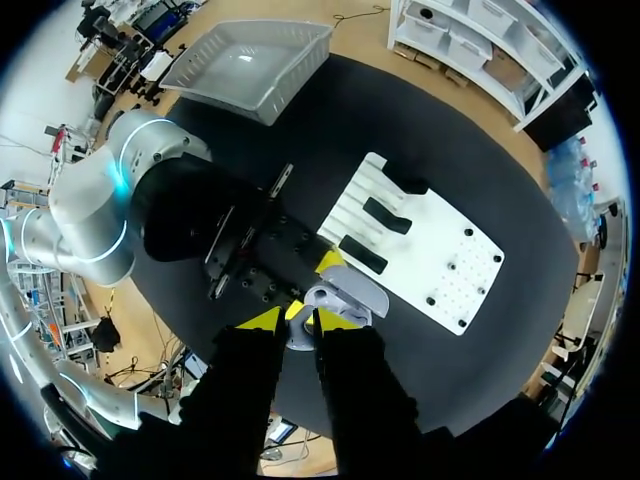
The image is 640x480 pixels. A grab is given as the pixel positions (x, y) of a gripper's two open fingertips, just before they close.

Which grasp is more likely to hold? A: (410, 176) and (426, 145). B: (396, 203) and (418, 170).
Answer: B

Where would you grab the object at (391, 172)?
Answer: [[394, 194], [409, 169]]

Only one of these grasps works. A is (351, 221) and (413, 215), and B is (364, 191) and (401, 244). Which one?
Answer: B

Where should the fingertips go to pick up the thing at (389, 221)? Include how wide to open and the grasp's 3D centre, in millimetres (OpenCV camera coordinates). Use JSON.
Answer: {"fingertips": [[376, 230], [391, 205]], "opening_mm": 42, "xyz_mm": [105, -22, 276]}

